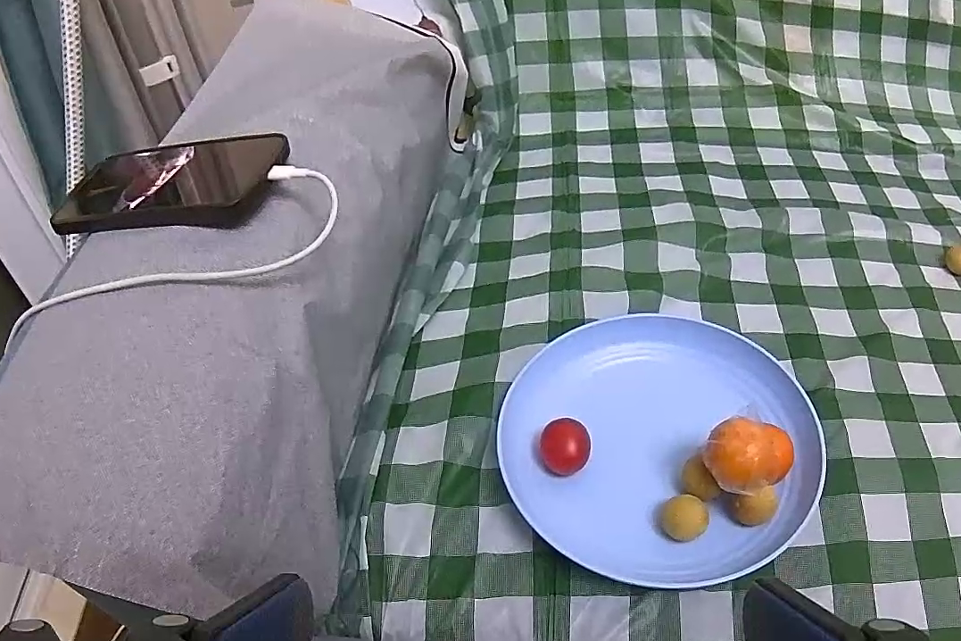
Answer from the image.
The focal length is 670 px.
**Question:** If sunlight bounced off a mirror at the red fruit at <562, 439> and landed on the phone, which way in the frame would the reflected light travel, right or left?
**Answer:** Left

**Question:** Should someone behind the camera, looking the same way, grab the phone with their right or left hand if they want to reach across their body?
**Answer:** Right

